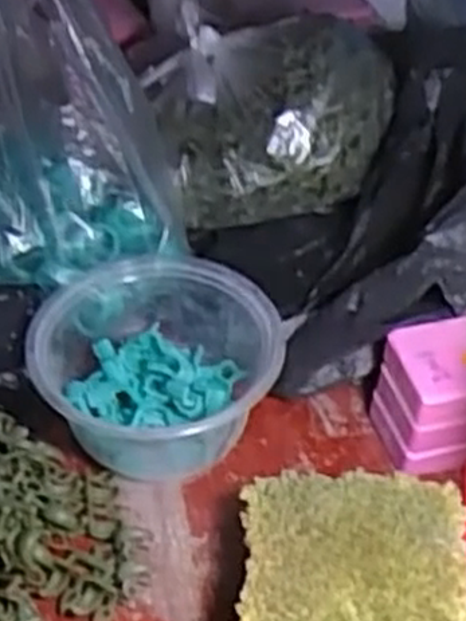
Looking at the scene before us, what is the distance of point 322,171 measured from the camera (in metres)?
0.554

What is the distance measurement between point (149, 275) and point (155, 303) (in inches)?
0.67

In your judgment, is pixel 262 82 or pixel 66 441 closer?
pixel 66 441

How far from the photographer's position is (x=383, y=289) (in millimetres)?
460

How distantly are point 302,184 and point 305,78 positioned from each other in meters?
0.055

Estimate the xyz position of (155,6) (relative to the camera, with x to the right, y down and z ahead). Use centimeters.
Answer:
(-5.6, -21.6, 73.3)

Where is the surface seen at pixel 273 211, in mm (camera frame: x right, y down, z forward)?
(22, -55, 564)

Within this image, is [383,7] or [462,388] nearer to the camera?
[462,388]

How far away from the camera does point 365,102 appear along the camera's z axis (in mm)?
554

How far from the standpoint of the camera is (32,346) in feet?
1.475

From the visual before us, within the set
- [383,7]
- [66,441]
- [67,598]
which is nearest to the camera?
[67,598]

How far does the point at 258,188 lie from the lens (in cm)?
54.9

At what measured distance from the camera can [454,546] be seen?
0.405 metres

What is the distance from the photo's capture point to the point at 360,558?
396mm

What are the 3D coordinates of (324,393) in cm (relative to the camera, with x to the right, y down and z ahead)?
(4.7, 4.3, 52.1)

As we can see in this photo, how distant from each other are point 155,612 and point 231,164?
0.805 ft

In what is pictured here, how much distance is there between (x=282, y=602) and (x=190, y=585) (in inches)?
2.66

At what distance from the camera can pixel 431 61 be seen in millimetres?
583

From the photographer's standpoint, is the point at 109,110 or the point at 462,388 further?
the point at 109,110

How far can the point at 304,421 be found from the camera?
508 millimetres

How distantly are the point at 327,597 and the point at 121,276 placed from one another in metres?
0.194

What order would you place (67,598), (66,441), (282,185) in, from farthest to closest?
(282,185) > (66,441) > (67,598)

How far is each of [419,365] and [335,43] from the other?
201mm
